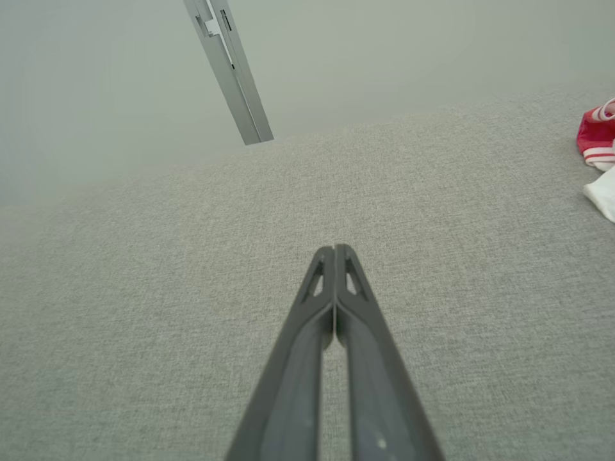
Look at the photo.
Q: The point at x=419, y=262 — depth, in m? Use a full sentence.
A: The z-distance from the camera to the point at x=419, y=262 is 0.194 m.
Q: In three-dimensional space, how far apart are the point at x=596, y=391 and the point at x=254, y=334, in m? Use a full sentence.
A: A string stretched from the point at x=596, y=391 to the point at x=254, y=334 would measure 0.166 m.
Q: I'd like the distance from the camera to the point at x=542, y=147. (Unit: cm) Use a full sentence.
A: The distance between the lens and the point at x=542, y=147 is 25.1 cm.
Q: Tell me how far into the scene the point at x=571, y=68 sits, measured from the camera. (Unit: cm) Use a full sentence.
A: The camera sees the point at x=571, y=68 at a depth of 58.8 cm.
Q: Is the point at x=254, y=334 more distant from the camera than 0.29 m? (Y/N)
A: N.
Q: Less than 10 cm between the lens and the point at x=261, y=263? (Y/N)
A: N.
